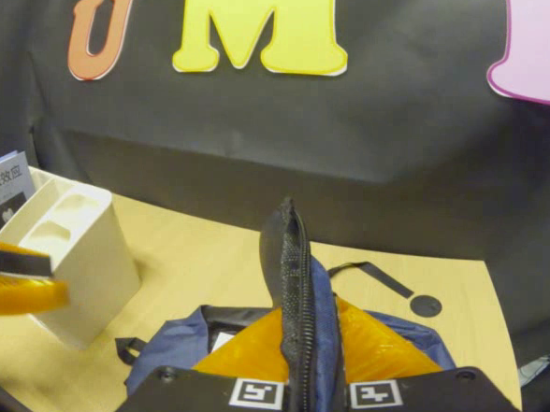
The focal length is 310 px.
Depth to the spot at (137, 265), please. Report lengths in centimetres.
Roughly 52.0 cm.
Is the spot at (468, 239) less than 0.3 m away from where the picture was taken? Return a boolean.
False
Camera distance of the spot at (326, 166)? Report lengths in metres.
Its depth is about 0.476 m.
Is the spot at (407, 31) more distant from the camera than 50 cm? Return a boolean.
False
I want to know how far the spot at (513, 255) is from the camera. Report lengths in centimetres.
It's about 43.1 cm away.
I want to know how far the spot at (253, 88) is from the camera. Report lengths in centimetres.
I'd say 47.2 cm.
